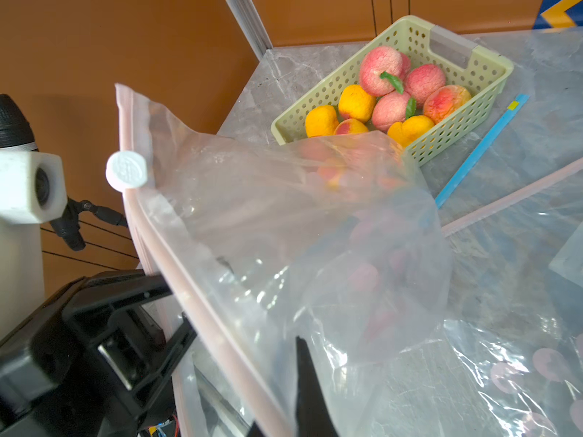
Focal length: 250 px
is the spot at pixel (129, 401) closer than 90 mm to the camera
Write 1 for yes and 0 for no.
0
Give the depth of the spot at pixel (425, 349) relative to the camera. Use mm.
I'd say 301 mm.
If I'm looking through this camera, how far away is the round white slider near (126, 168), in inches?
Looks like 4.3 in.
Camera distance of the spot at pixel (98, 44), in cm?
Roughly 45.1 cm.
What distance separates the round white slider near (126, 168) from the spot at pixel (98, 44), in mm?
Best guess: 525 mm.
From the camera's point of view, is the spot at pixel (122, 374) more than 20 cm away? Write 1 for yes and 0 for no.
0
